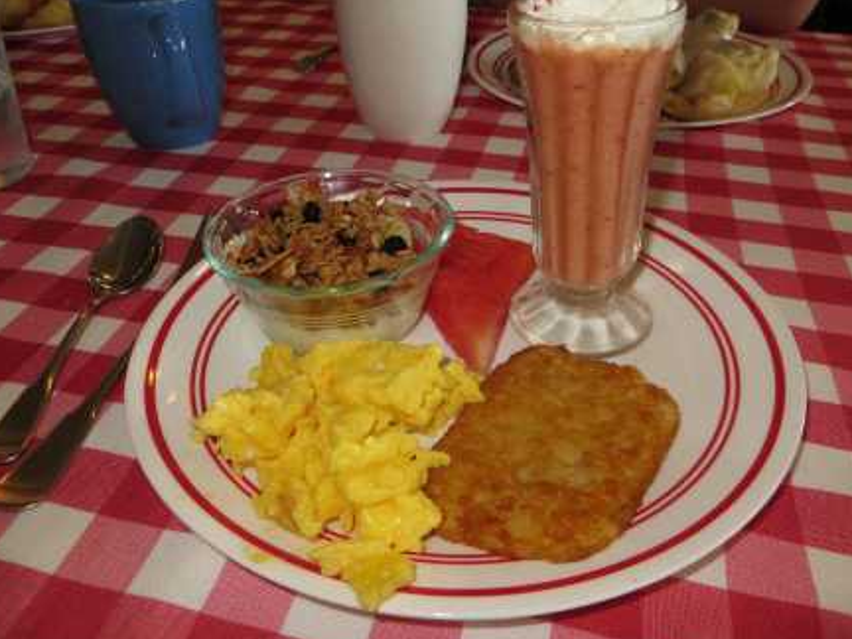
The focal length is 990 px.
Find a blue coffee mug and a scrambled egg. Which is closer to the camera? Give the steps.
Blue coffee mug: at (154, 54), depth: about 60.0 cm
Scrambled egg: at (346, 448), depth: about 38.0 cm
Depths: 38.0 < 60.0
Closer to the camera: scrambled egg
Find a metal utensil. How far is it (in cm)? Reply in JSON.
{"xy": [70, 428], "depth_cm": 41.4}
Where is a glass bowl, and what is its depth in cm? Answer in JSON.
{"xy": [348, 298], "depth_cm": 45.0}
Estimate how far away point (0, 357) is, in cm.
46.3
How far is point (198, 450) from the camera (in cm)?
40.3
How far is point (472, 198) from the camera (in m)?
0.567
